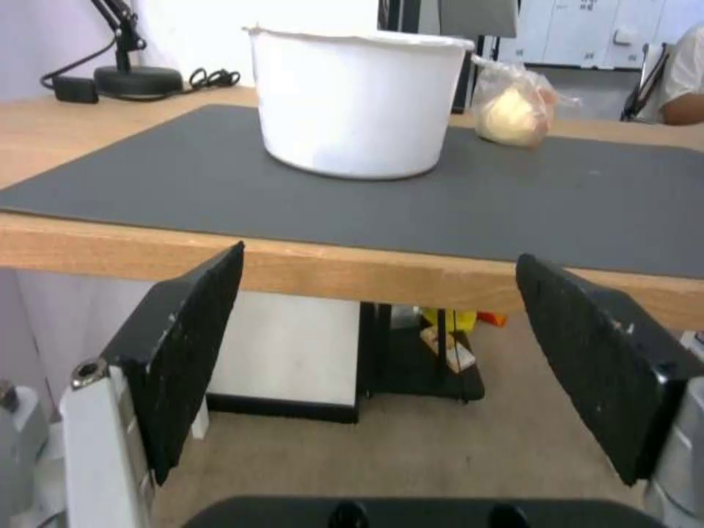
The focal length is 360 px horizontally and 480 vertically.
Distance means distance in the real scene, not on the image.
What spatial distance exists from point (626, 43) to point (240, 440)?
319.3 centimetres

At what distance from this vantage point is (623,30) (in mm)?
2520

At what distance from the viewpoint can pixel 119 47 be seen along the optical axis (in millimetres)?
650

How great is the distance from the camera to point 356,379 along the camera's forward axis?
3.728ft

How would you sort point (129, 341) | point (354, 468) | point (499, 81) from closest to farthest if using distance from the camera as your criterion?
1. point (129, 341)
2. point (499, 81)
3. point (354, 468)

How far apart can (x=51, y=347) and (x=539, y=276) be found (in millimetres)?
1363

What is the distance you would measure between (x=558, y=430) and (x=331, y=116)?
4.131 ft

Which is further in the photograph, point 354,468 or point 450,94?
point 354,468

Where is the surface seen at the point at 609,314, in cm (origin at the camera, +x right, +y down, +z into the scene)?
(6.2, 0.9, 8.4)

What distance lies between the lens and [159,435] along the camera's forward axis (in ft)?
0.27

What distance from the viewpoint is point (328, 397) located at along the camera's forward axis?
3.776 ft

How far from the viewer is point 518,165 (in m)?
0.42

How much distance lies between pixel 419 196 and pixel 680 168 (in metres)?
0.41

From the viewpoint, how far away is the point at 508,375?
4.487ft

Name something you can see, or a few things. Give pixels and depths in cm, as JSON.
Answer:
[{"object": "bowl", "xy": [356, 103], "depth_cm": 29.3}]

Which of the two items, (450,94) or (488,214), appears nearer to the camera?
(488,214)

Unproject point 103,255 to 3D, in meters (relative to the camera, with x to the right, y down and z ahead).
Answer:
(-0.163, -0.005, 0.233)

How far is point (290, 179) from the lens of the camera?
1.060 ft
